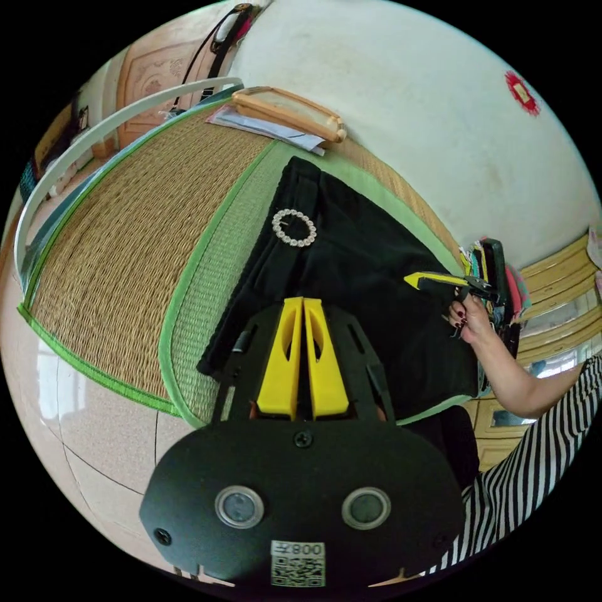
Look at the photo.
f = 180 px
Question: How far away does the surface at <155, 347> sit from the point where this was shot? In cm, please. No need to be exact. Digits only.
Answer: 15

Question: How far away does the black long pants seen at <351, 276> sit from the point where this was shot? In cm, please. No need to be exact. Digits only.
Answer: 28

Question: How far away does the surface at <390, 261> sit from the point where this was shot? In cm, please. No need to be exact. Digits only.
Answer: 35

Question: How far away does the round rhinestone buckle seen at <294, 227> sit from the point where this was shot? In cm, please. No need to be exact. Digits only.
Answer: 25

Question: How far away does the surface at <260, 237> sit from the point where this was shot? In cm, please. No need to be exact. Digits only.
Answer: 23

Question: How far away does the surface at <224, 313> sit from the point where this was shot? In cm, please. No need to be exact. Digits only.
Answer: 19

Question: hey which is further back, the surface at <215, 183> or the surface at <194, 229>
Answer: surface at <215, 183>

